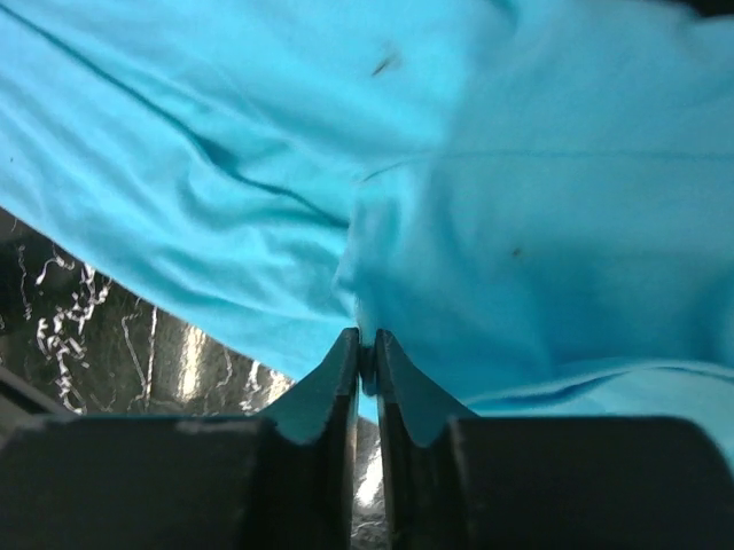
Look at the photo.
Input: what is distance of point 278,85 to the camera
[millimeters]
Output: Around 184 mm.
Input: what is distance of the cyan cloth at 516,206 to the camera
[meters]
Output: Around 0.164 m.
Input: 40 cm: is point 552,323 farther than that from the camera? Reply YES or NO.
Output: NO.
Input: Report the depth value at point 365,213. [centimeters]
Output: Around 17.9 cm.
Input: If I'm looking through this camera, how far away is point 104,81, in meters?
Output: Around 0.221 m.
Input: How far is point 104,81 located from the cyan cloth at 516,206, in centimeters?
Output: Around 20.7 cm.
